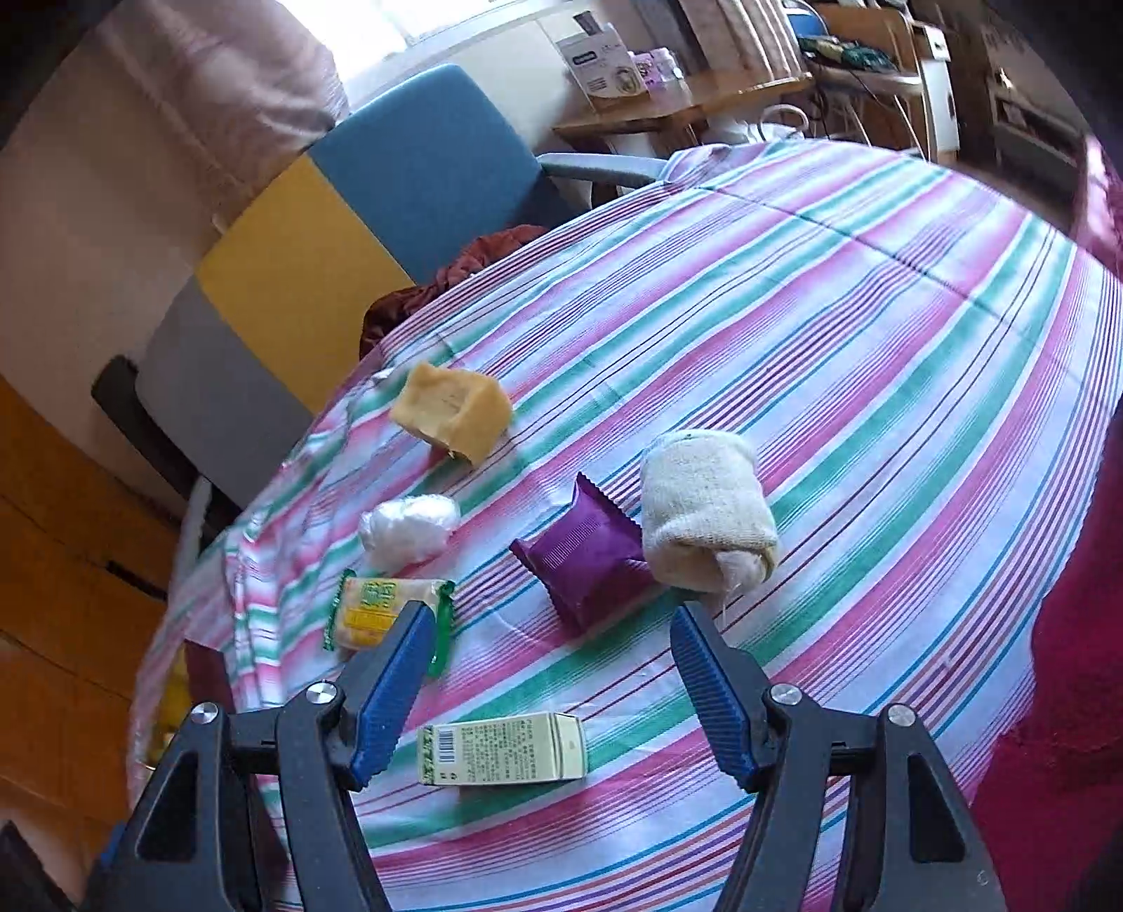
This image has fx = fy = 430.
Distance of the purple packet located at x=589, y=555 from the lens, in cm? 19 cm
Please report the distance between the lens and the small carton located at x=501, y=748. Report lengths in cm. 16 cm
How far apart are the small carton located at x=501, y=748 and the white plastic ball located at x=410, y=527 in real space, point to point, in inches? 6 in
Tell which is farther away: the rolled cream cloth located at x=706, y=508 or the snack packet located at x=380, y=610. the snack packet
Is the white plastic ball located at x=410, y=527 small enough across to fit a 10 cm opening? yes
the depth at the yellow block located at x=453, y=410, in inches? 11 in
